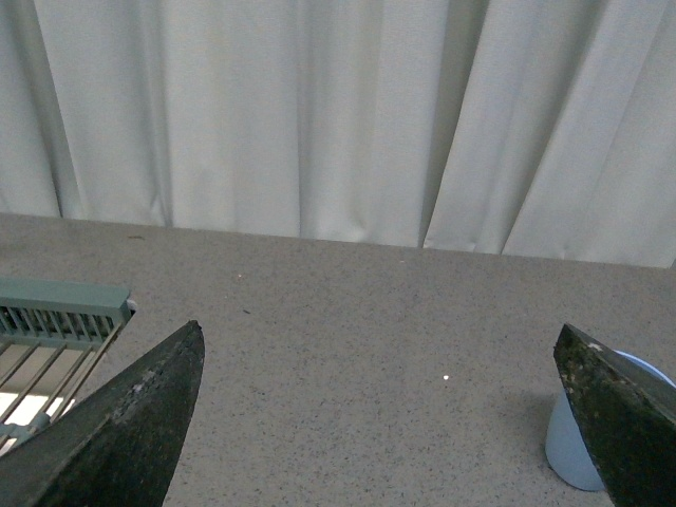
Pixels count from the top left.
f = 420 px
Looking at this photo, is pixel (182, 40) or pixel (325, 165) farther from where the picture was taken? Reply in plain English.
Pixel (325, 165) is farther.
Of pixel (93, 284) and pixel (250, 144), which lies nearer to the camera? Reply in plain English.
It looks like pixel (93, 284) is nearer.
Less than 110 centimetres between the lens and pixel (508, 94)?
yep
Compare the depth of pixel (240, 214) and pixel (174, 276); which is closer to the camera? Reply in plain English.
Pixel (174, 276) is closer.
